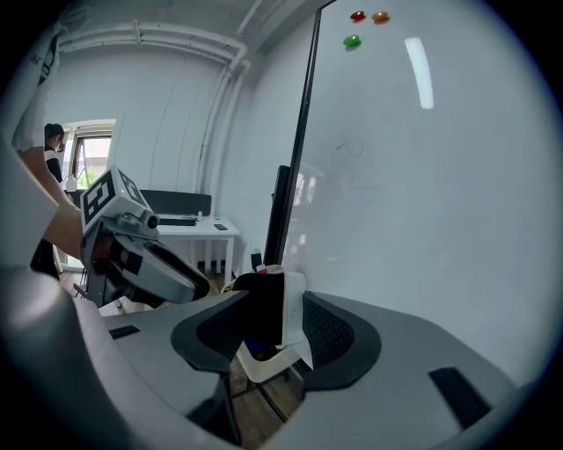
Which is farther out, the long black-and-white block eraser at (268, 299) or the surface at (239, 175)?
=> the surface at (239, 175)
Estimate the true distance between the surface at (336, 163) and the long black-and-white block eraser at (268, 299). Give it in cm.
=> 15.9 cm
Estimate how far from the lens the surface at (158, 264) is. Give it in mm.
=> 94 mm
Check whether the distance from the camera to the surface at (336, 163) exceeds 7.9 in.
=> no
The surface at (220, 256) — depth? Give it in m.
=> 1.625 m
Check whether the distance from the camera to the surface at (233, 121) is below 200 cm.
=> yes
